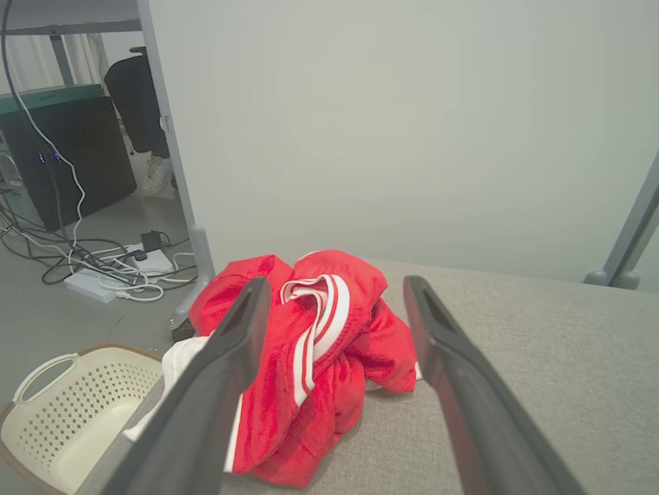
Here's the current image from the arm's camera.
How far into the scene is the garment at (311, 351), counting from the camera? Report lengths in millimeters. 223 millimeters.
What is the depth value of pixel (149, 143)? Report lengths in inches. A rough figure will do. 59 inches.
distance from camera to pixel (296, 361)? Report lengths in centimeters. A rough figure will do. 22 centimeters.
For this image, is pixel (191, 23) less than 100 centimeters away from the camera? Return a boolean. True
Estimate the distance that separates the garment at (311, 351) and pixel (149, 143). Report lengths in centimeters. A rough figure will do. 160 centimeters.
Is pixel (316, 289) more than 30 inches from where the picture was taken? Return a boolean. False
